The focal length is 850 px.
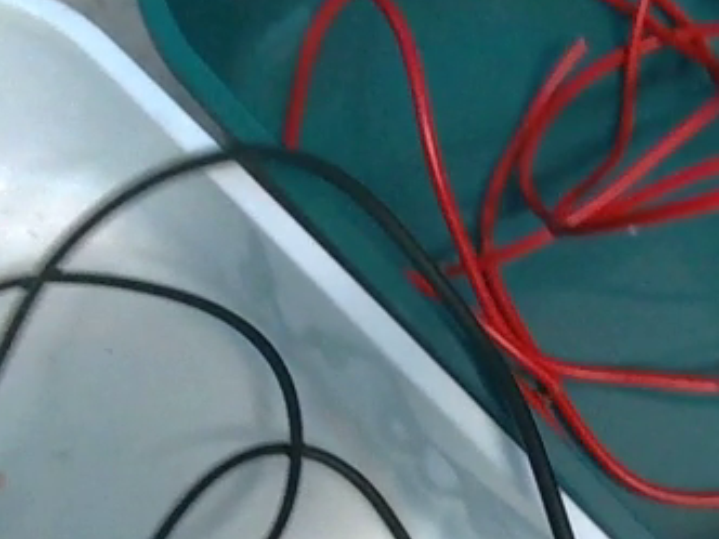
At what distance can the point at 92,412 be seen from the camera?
0.207 metres

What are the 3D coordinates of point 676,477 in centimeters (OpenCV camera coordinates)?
(7.9, 5.2, 20.1)

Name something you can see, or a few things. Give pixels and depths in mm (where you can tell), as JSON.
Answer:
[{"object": "white bin", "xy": [27, 113], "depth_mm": 204}, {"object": "black cable", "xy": [566, 533]}]

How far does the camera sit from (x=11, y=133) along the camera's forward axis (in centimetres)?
21.1

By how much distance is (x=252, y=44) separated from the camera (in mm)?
233

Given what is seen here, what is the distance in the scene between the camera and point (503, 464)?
141 millimetres

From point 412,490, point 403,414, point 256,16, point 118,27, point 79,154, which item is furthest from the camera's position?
point 118,27

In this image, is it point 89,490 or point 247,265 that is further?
point 89,490

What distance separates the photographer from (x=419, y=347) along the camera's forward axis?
0.149m

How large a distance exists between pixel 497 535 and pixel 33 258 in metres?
0.134

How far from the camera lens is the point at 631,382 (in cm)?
20.6

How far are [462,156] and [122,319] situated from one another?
0.324 feet

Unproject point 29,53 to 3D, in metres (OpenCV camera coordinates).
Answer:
(-0.068, -0.045, 0.185)

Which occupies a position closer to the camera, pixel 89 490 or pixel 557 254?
pixel 89 490

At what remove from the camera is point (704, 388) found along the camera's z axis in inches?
7.97

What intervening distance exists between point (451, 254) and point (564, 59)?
6.8cm

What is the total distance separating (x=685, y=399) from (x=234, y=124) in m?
0.131

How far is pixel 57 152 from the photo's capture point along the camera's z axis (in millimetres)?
215
